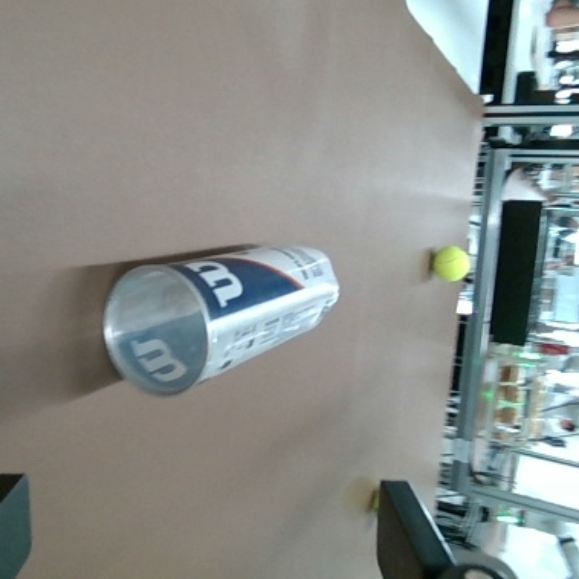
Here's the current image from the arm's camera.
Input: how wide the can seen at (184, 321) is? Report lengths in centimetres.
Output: 7.2 cm
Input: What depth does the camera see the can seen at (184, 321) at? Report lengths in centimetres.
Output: 34.2 cm
